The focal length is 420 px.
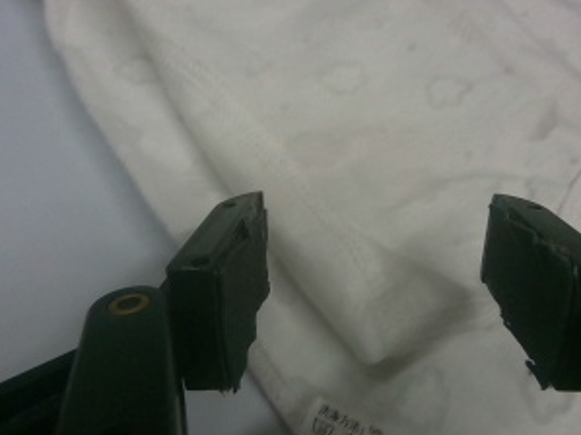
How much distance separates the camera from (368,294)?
9.0 centimetres

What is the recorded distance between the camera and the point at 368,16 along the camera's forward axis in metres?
0.152

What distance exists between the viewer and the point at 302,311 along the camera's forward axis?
0.297 ft

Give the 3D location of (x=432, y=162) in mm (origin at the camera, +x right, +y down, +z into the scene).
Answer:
(42, -16, 121)

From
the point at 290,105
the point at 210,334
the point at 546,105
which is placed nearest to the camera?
the point at 210,334

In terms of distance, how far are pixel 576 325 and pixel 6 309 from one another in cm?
11.6

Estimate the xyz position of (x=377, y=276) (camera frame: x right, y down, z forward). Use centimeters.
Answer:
(1.9, 1.3, 9.2)

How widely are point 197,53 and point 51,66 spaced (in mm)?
52

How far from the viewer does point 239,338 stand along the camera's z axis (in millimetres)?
77

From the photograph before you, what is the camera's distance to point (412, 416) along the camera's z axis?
0.084 meters

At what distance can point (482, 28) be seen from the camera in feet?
0.536

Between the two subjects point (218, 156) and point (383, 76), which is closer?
point (218, 156)

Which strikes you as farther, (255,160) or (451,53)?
(451,53)

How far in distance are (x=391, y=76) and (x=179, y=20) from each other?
0.226 feet

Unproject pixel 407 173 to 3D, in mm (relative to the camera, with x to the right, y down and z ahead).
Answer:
(33, -12, 116)

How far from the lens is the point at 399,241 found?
9.9 cm

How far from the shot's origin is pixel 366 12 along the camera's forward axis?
153mm

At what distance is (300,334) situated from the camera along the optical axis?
8.8 cm

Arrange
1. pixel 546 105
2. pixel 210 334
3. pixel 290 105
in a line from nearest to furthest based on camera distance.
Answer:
1. pixel 210 334
2. pixel 290 105
3. pixel 546 105

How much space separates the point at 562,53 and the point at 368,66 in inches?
3.95

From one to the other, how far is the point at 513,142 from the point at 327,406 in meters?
0.107

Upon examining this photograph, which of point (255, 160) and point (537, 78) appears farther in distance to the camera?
point (537, 78)

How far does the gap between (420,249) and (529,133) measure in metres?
0.077
